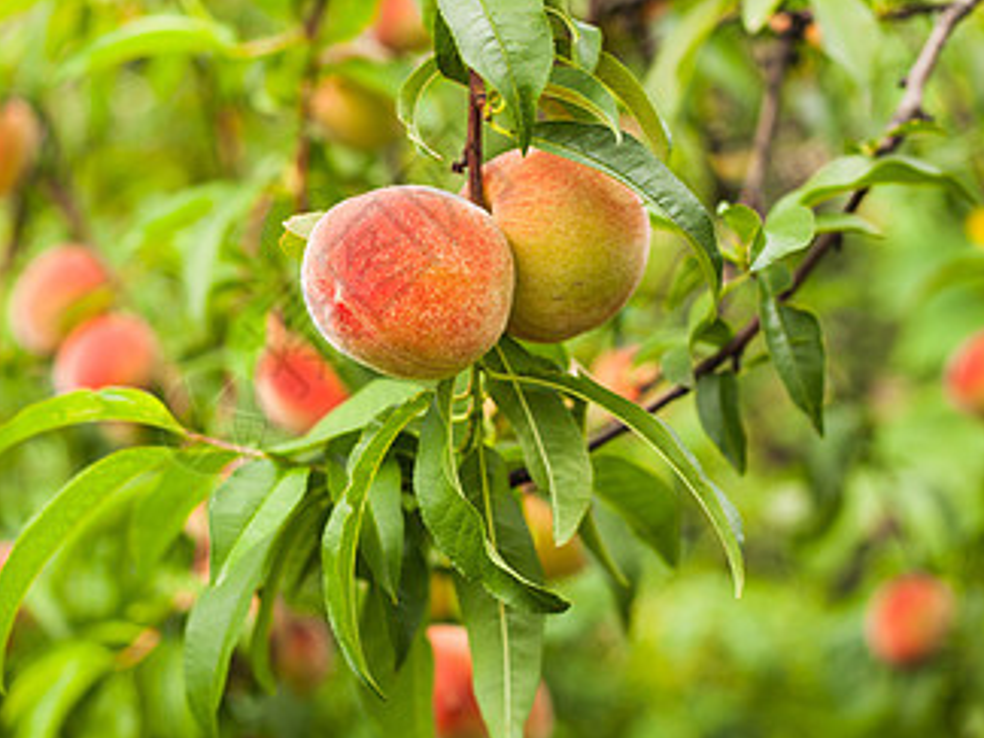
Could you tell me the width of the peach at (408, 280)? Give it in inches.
2.6in

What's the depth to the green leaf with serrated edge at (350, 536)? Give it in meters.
0.551m

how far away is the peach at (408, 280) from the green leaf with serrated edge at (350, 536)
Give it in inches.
3.2in

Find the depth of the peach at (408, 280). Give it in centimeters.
54.7cm

